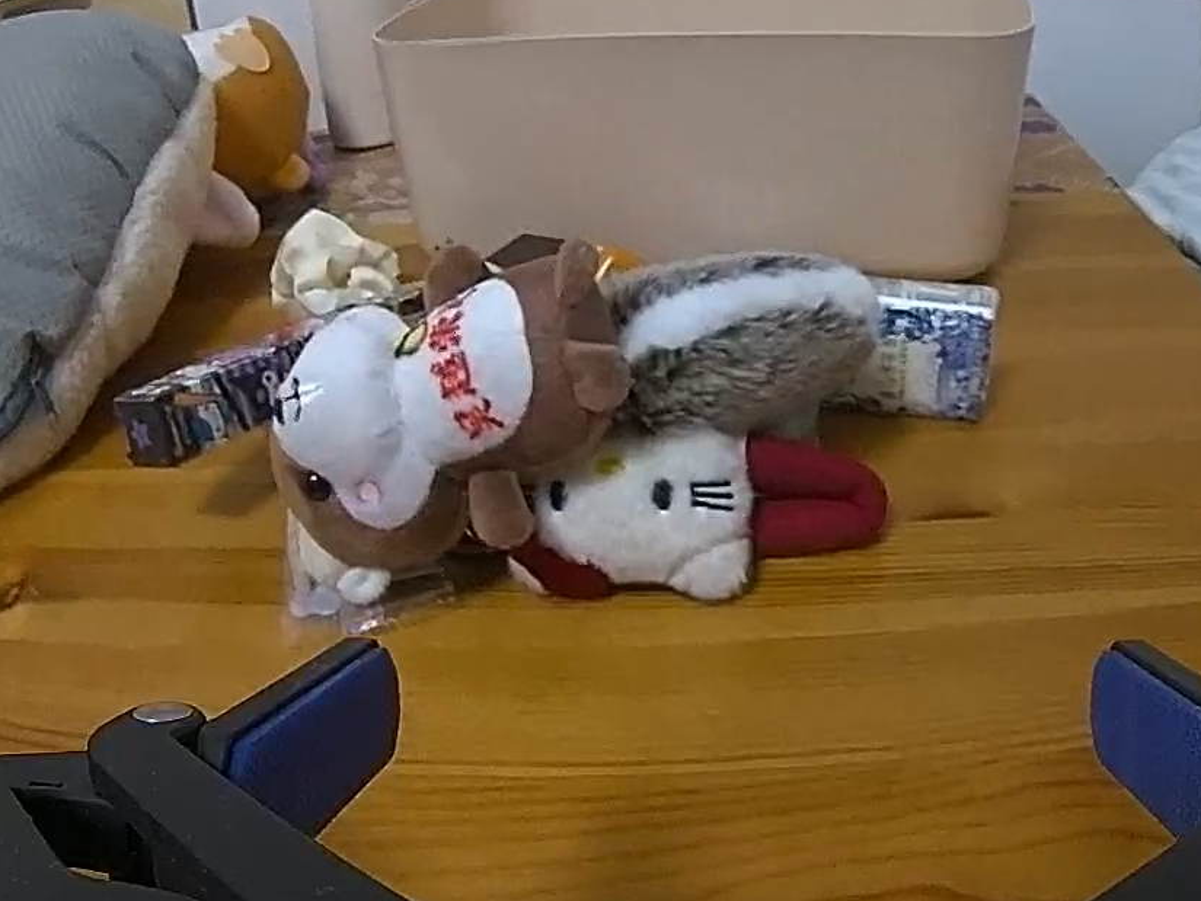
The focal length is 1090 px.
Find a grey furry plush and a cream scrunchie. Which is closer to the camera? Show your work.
Grey furry plush: at (753, 339), depth ≈ 30.9 cm
Cream scrunchie: at (331, 259), depth ≈ 46.3 cm
Depths: 30.9 < 46.3
Answer: grey furry plush
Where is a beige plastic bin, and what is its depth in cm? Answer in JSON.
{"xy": [709, 106], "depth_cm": 43.5}
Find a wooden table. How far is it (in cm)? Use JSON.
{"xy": [913, 689], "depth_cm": 28.9}
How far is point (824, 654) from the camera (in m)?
0.30
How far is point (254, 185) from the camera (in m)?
0.59
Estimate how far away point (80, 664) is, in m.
0.30
